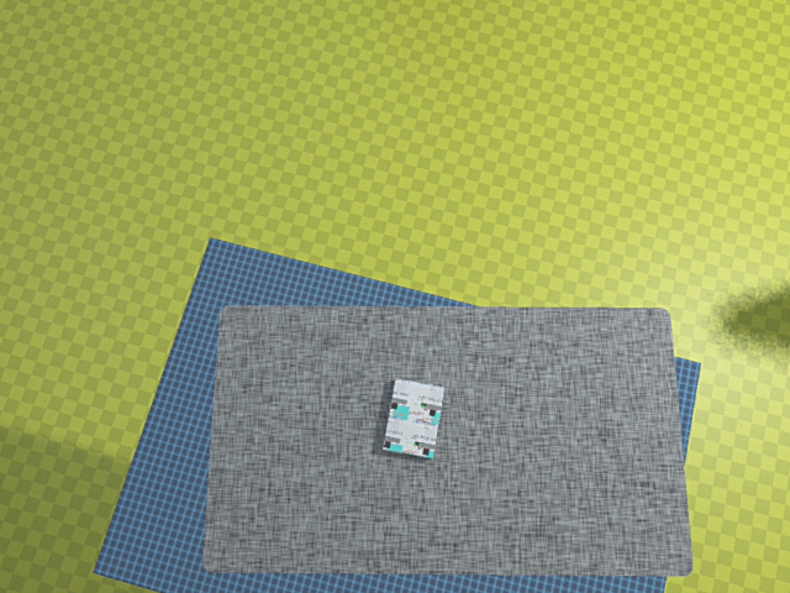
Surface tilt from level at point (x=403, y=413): 0°
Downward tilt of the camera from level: 75°
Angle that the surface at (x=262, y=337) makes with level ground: 0°
